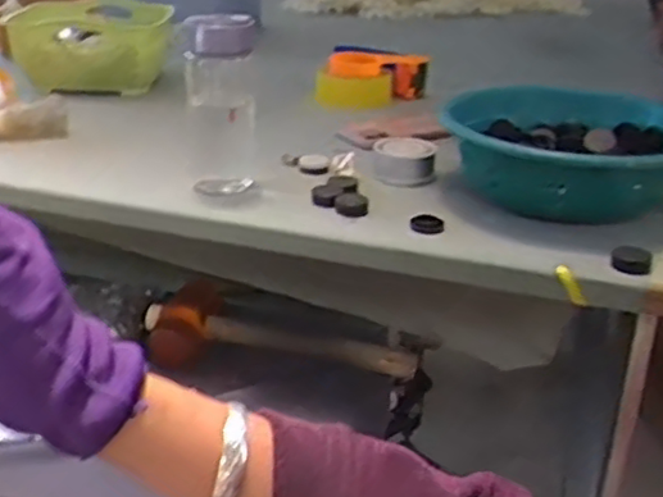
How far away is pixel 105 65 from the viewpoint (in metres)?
1.17

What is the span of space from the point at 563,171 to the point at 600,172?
0.102 ft

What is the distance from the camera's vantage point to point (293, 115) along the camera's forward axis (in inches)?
36.57

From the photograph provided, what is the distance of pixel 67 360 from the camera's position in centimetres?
33.3

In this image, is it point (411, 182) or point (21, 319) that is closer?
point (21, 319)

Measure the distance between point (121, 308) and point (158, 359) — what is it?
0.10 meters

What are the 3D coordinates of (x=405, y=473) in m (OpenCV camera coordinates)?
(0.037, 0.111, 0.388)

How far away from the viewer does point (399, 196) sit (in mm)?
819

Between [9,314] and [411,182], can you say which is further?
[411,182]

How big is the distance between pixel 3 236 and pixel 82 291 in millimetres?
597

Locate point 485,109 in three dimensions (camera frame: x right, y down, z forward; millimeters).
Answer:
(171, -154, 876)

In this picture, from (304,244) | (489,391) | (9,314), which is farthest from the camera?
(489,391)

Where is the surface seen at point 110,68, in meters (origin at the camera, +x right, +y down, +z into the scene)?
(-0.330, -0.270, 1.169)

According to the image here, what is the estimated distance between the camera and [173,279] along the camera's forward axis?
3.397 feet

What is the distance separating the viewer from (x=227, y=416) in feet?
1.26

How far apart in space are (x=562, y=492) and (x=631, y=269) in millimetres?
1094

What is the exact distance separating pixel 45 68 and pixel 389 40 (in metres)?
1.10

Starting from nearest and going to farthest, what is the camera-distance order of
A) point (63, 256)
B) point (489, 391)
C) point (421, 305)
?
point (421, 305) < point (63, 256) < point (489, 391)

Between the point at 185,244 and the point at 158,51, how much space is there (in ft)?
1.51

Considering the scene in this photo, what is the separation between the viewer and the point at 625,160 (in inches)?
26.65

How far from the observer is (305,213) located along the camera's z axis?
30.62 inches

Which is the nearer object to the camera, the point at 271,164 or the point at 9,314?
the point at 9,314

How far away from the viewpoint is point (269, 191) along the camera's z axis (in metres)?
0.83
